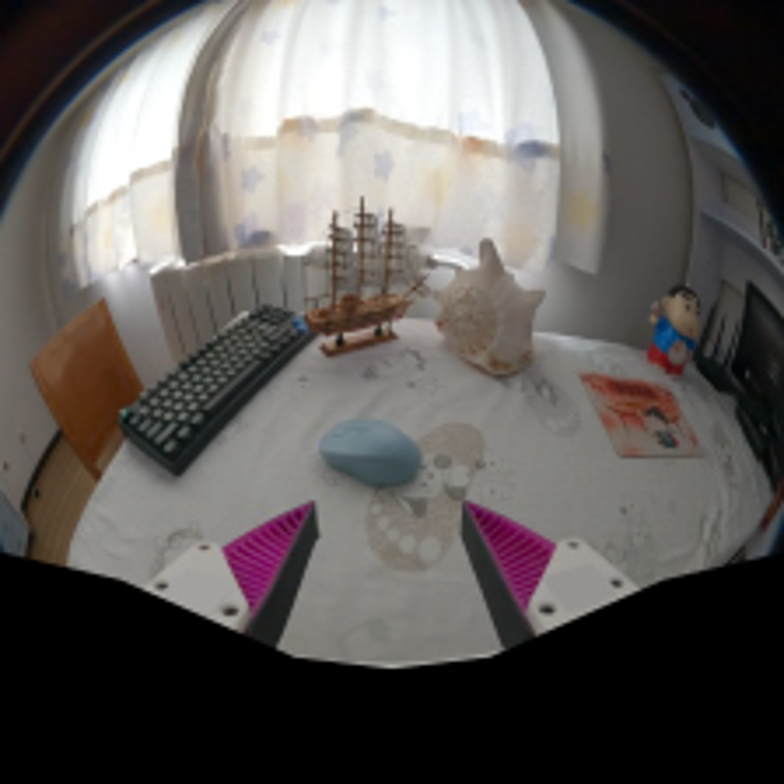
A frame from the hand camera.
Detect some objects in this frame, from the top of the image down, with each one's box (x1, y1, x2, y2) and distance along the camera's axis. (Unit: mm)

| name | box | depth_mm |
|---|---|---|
| wooden model ship | [304, 200, 424, 357] | 401 |
| large conch shell | [434, 238, 546, 374] | 434 |
| white radiator | [150, 245, 438, 364] | 742 |
| black keyboard | [119, 308, 315, 476] | 274 |
| blue computer mouse | [318, 420, 420, 486] | 277 |

